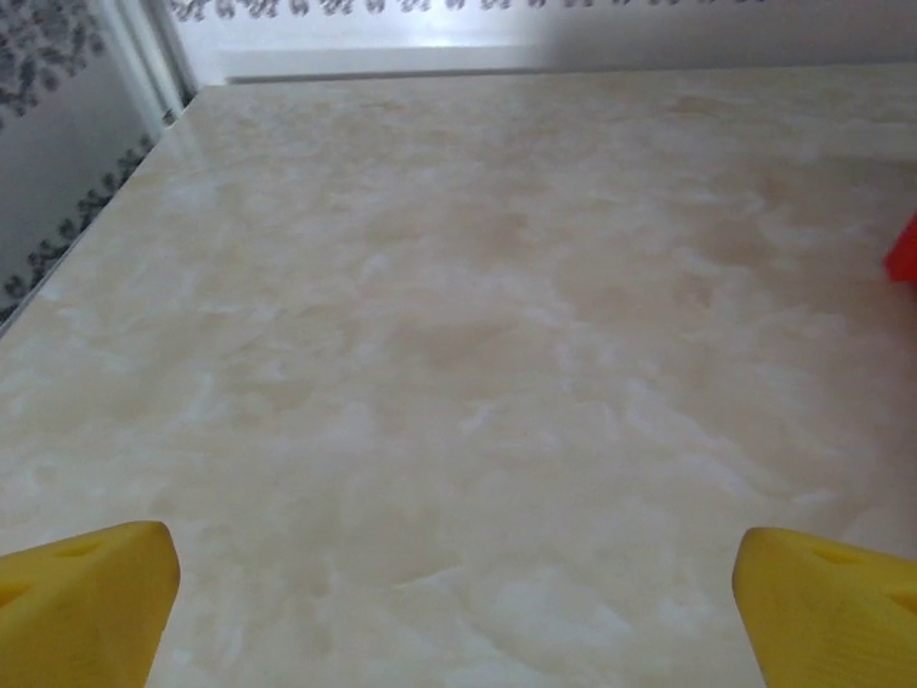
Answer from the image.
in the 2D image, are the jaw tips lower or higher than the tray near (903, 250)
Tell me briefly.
The jaw tips are lower in the 2D image.
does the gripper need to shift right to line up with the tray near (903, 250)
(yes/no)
yes
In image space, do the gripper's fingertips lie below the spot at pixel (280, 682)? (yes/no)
No.
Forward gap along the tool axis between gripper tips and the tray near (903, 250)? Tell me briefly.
Around 170 mm forward.
